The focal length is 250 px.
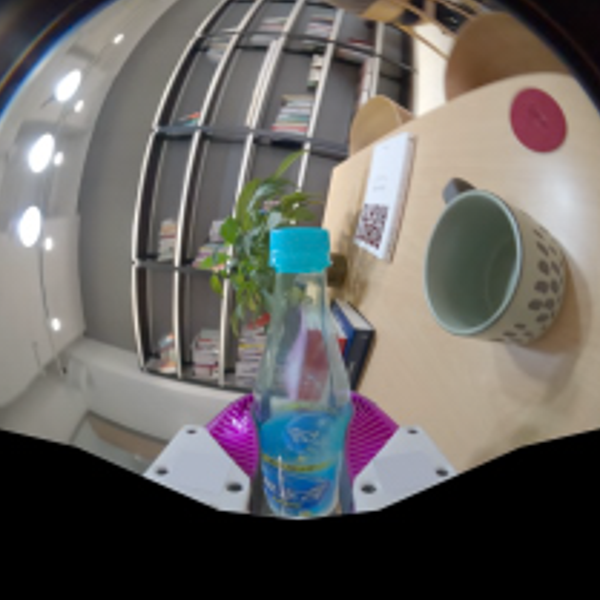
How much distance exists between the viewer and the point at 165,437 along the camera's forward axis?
222.3cm

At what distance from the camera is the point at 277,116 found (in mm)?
1638

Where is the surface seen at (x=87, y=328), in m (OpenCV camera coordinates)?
(-2.488, 0.364, 2.107)

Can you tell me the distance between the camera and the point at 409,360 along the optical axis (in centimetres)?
32.3

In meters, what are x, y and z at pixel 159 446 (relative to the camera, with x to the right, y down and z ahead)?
(-1.623, 1.715, 2.177)

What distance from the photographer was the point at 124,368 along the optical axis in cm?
197.6

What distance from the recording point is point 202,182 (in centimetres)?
178.2

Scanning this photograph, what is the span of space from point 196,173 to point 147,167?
427mm

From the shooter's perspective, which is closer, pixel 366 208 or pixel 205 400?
pixel 366 208

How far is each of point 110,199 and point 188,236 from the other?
0.994m

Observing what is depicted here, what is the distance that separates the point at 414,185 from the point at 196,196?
1901mm

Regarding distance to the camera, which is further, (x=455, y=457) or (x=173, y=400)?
(x=173, y=400)

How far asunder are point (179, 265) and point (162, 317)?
0.715 metres

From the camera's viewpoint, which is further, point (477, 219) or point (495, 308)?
point (495, 308)

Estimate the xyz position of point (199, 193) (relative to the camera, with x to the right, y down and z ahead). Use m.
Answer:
(-0.826, -0.866, 1.811)

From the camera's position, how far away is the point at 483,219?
14.1cm

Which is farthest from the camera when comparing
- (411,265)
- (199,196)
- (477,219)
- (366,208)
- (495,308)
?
(199,196)

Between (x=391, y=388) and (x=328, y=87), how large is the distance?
7.698 ft

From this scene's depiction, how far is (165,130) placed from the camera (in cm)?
133.7

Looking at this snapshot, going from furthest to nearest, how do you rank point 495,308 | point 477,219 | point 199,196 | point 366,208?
1. point 199,196
2. point 366,208
3. point 495,308
4. point 477,219

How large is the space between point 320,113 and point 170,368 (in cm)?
267.3

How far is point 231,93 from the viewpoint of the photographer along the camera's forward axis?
4.960 feet

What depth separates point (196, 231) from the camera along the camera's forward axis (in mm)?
1915
